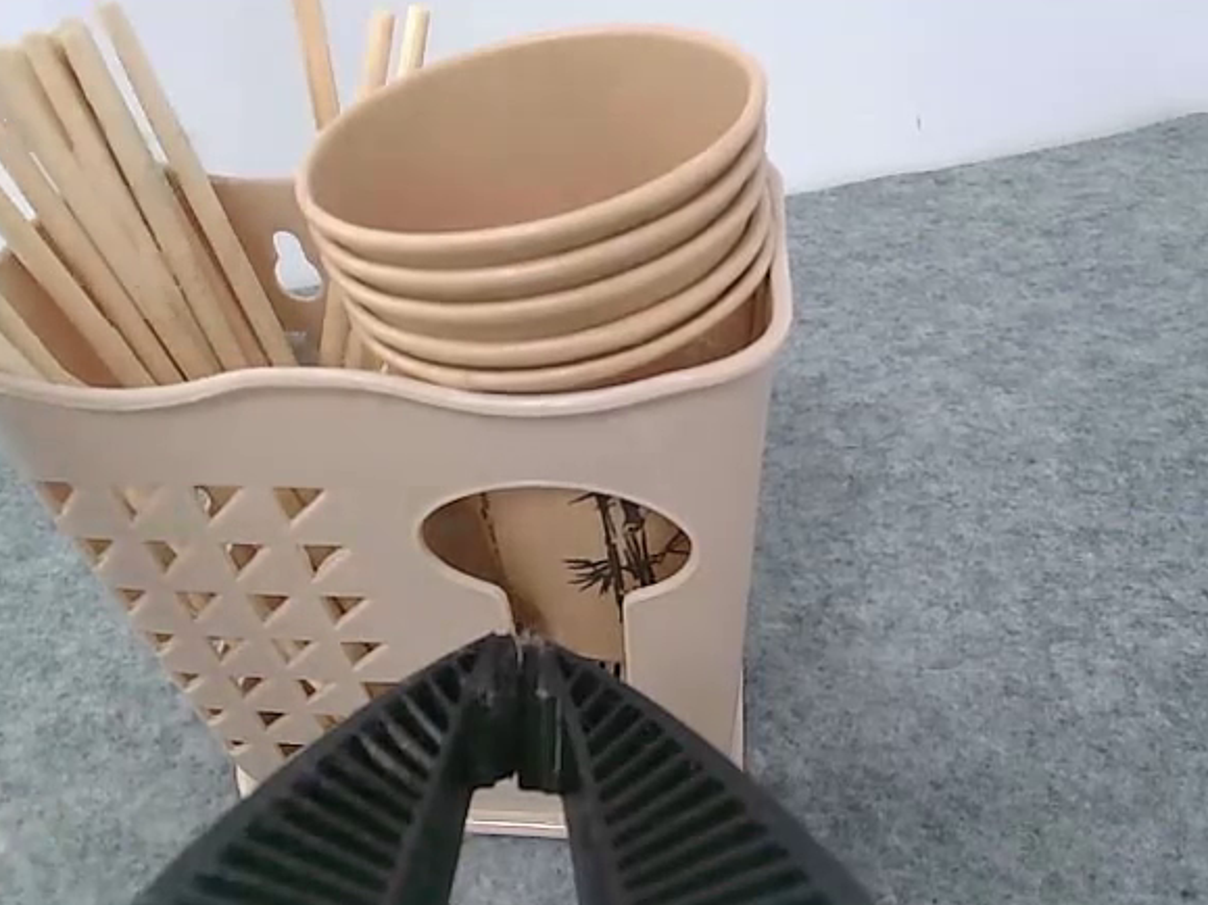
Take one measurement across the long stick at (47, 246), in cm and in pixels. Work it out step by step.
Real size: about 1.2 cm
Edge pixels: (25, 264), (78, 224)
Apparent size = sqrt((78 - 25)^2 + (264 - 224)^2) = 66 px
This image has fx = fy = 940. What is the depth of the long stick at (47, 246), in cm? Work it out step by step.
Distance = focal length * real size / apparent size = 940 * 1.2 / 66 = 17.1 cm
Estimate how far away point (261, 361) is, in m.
0.204
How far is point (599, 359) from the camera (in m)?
0.136
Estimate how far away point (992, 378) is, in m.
0.326
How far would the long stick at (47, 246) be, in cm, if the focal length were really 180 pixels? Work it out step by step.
Distance = focal length * real size / apparent size = 180 * 1.2 / 66 = 3.3 cm
